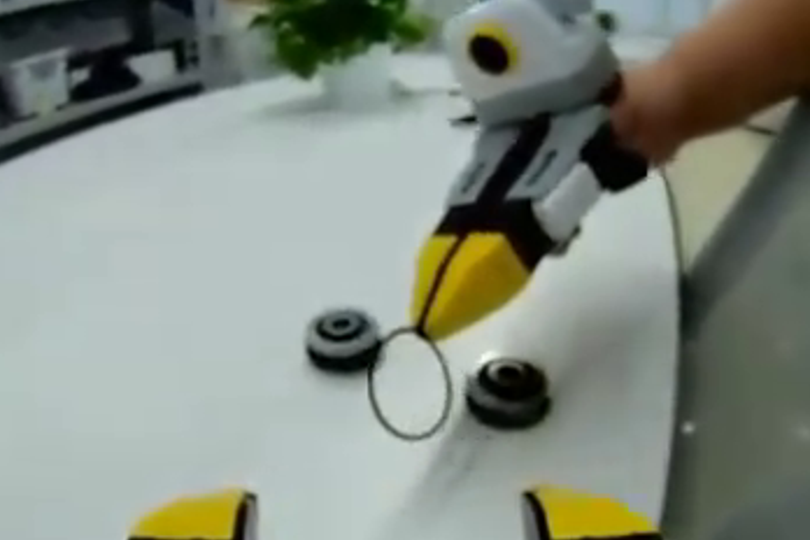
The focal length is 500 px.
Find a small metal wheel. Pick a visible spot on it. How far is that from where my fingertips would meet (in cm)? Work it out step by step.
Where the fingertips would meet: at (397, 498), depth ≈ 11.6 cm
Small metal wheel: at (345, 338), depth ≈ 27.1 cm
Forward = object depth - fingertip depth = 27.1 - 11.6 = 15.5 cm
Right of the fingertips ≈ -2.4 cm
Down from the fingertips ≈ -1.9 cm
Distance = √(forward² + right² + down²) = √(15.5² + (-2.4)² + (-1.9)²) = 15.8 cm
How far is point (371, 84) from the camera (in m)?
0.931
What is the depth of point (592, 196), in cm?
20.2
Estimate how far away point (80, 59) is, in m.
2.046
